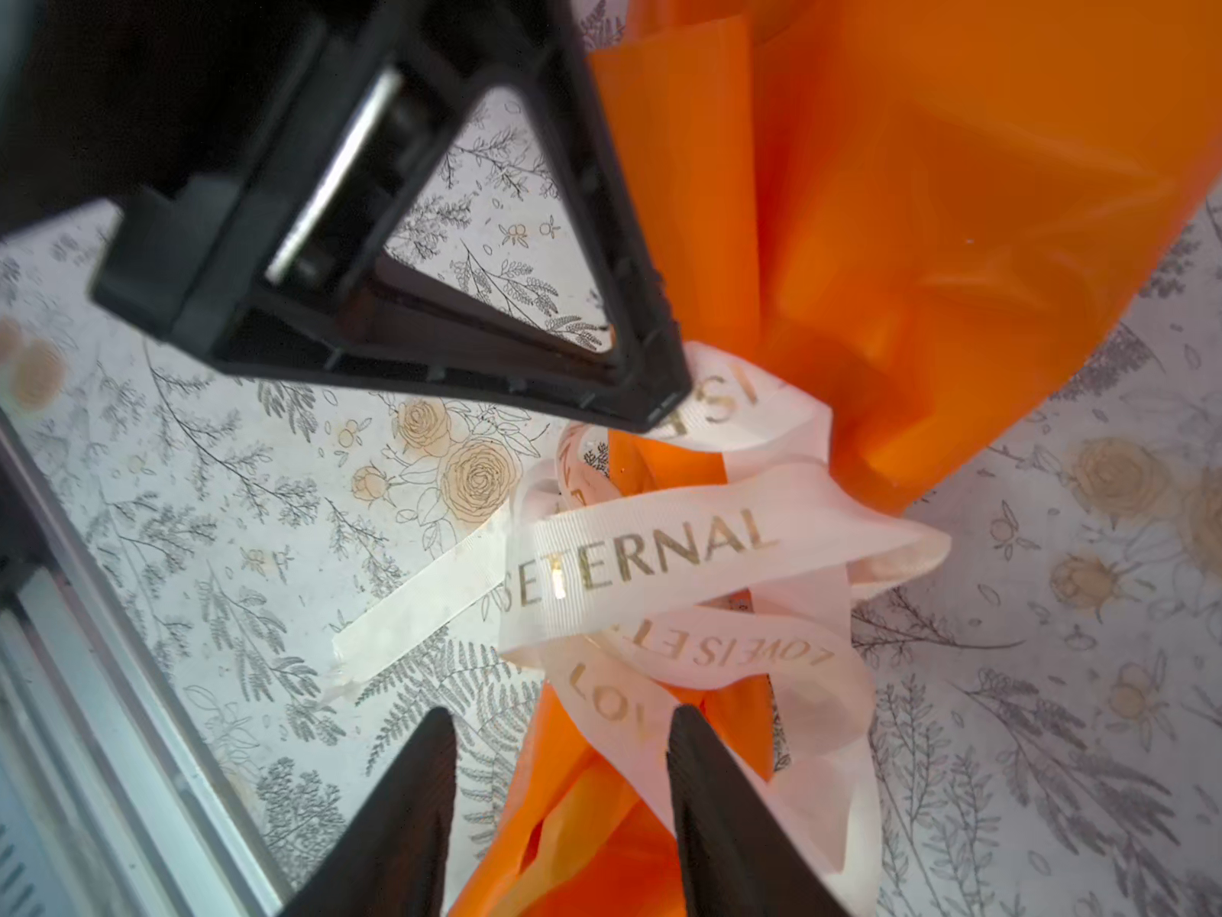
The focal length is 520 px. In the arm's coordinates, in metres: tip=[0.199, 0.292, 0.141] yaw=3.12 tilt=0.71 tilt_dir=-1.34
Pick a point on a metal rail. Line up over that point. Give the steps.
Metal rail: pixel (98, 674)
Going straight down, the gripper lands at: (587, 692)
Gap right in the image ~ -0.272 m
Gap up in the image ~ -0.023 m (measured parallel to the ground, though from here the point appears above the landing spot)
Image right, in the arm's axes = (cos(yaw), sin(yaw)) = (cos(3.12), sin(3.12)) = (-1.000, 0.022)
Image up, in the arm's axes = (-sin(yaw), cos(yaw)) = (-0.022, -1.000)
Move = gap right * image right + gap up * image up = -0.272 * (-1.000, 0.022) + (-0.023) * (-0.022, -1.000) = (0.273, 0.017) m
Target = tip + move = (0.199, 0.292) + (0.273, 0.017) = (0.472, 0.309) m
Distance to move = sqrt(0.273**2 + 0.017**2) = 0.274 m
Lined up before the move (within 0.02 m)? 0.274 >= 0.02, so no
